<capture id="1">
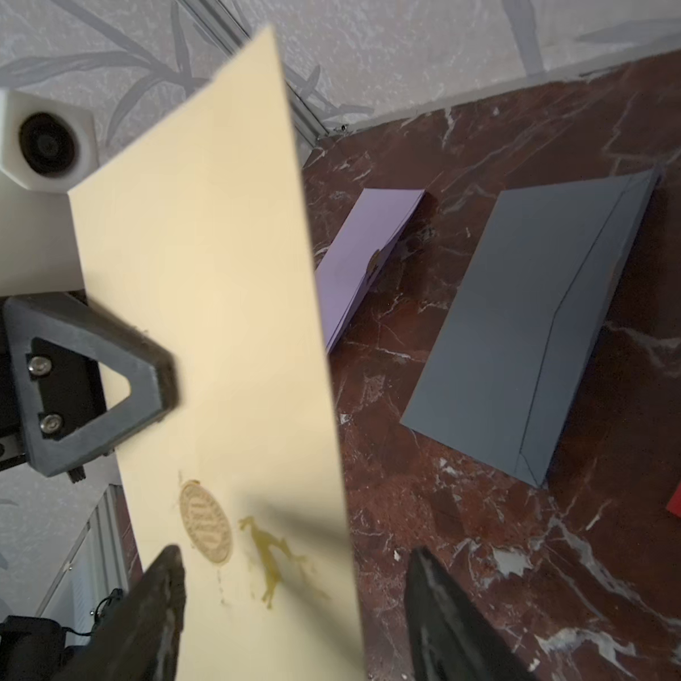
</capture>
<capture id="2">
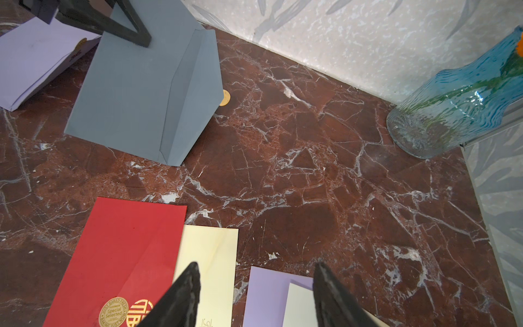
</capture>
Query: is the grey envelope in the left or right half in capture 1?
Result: Right.
